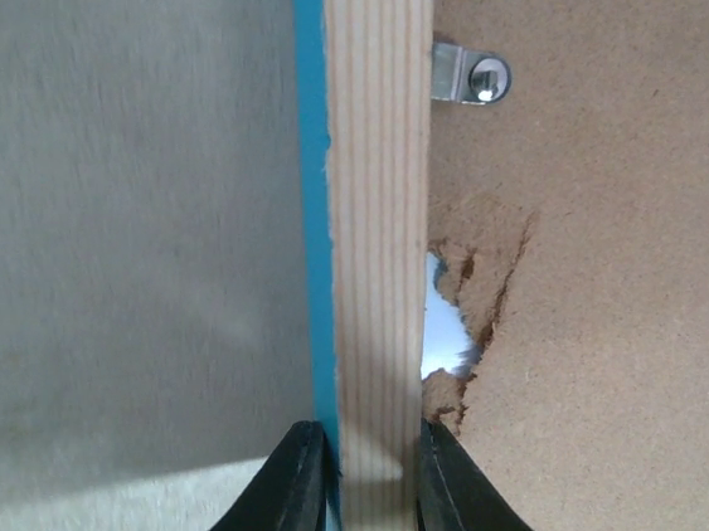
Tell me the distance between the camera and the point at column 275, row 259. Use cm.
The depth is 8.7 centimeters.

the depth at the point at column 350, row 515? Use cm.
I'd estimate 7.7 centimeters.

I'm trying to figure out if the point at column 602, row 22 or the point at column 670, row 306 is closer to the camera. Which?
The point at column 602, row 22 is closer.

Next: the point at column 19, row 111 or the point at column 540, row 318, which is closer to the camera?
Should be the point at column 19, row 111.

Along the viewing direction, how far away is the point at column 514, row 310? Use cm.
9.5 centimeters or so.

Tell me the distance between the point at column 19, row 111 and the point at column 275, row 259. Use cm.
Just about 4.3 centimeters.

